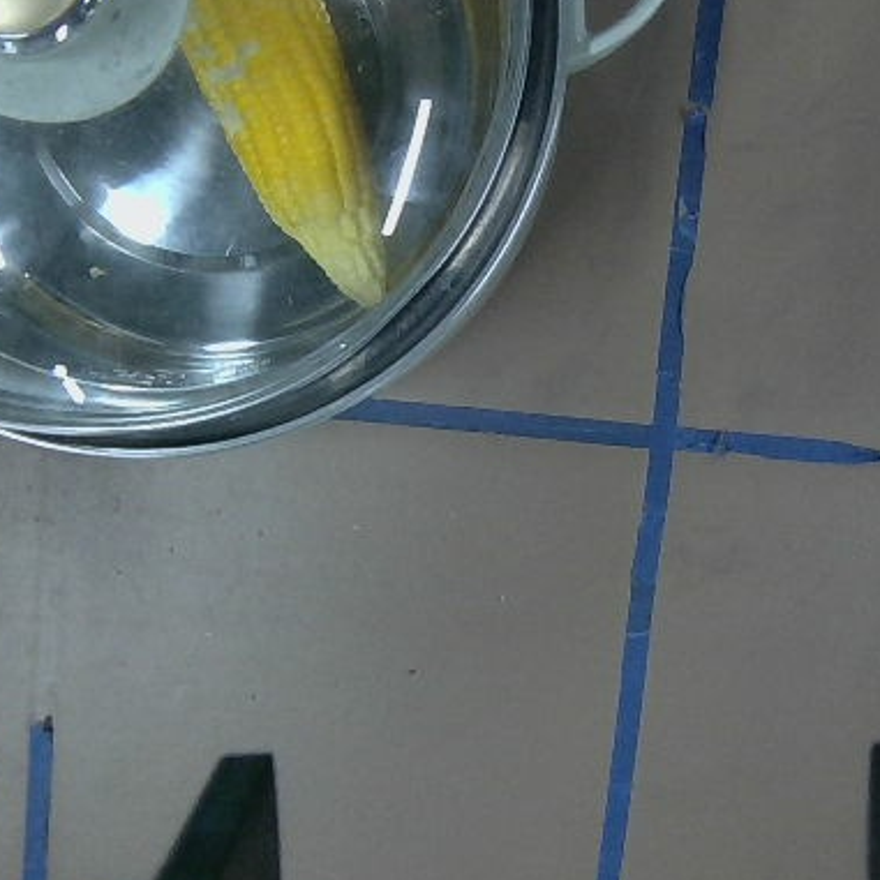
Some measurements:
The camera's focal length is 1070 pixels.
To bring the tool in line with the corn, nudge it left.
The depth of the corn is 328 millimeters.
